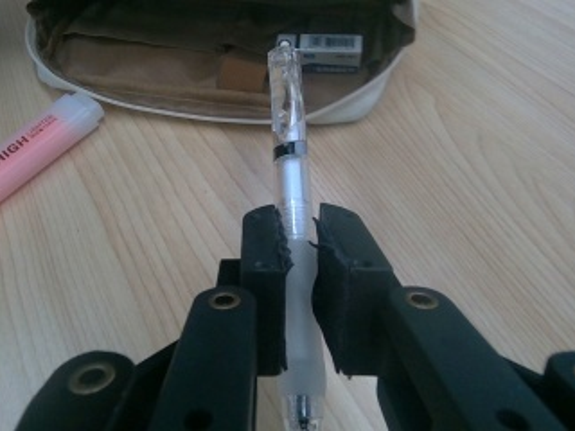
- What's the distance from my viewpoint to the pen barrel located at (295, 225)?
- 9 cm
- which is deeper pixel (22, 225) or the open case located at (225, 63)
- the open case located at (225, 63)
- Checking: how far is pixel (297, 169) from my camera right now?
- 10 cm
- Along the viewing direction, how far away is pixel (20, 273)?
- 16 cm
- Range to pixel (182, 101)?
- 21 cm
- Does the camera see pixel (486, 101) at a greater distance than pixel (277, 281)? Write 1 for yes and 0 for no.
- 1
